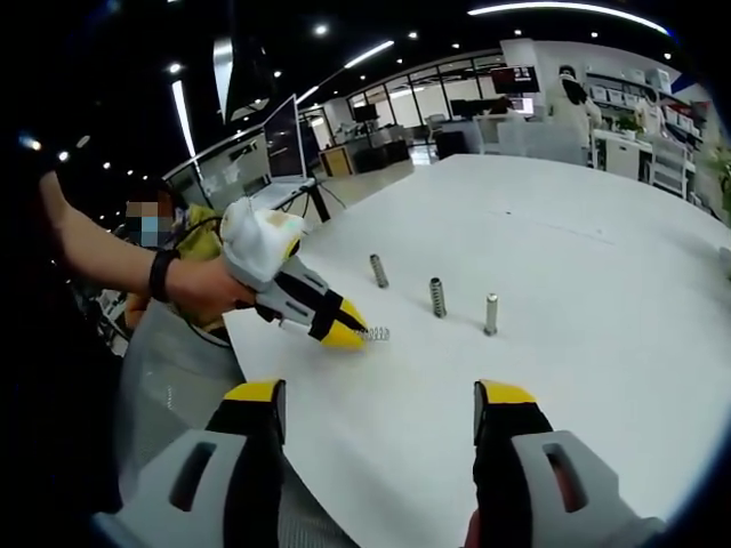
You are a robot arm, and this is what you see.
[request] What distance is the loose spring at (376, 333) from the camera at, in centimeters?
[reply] 31.6 centimeters
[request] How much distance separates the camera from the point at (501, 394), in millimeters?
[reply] 75 millimeters
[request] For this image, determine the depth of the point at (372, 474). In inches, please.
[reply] 6.8 inches
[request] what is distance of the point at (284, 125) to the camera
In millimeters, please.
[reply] 540 millimeters
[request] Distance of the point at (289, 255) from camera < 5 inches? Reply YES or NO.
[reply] NO
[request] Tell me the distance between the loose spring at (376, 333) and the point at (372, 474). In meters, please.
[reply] 0.181 meters
